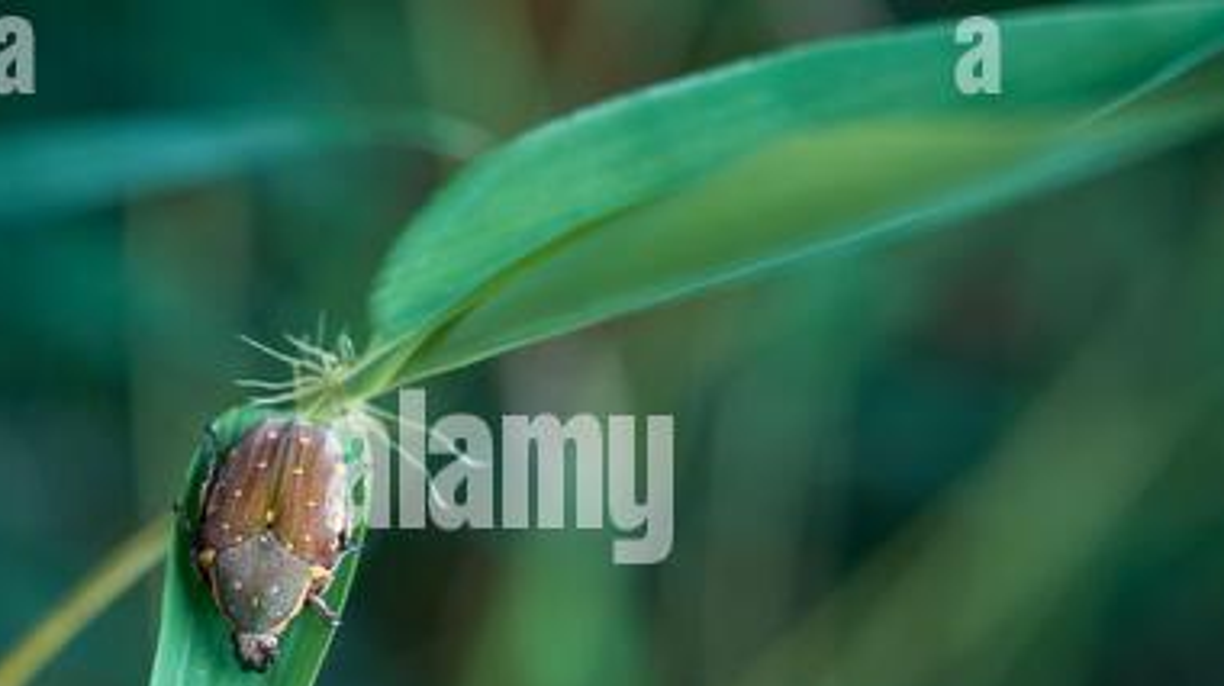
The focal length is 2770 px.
In this picture, how far from the camera is the beetle shell at pixel column 272, row 529? -> ~22 cm
In this picture, how far from the camera is the point at column 107, row 497? -> ~33 cm
In this picture, how far from the camera is the point at column 181, row 397? -> ~32 cm
In this picture, how far from the camera is the point at column 513, row 468? -> ~29 cm
In this picture, how far from the camera is the point at column 484, row 610? -> ~33 cm
Tell me how far it is between the beetle shell at pixel column 272, row 529 and the point at column 513, row 468. -> ~7 cm
how far away is the point at column 107, row 497 from the point at column 484, row 610 -> ~5 cm
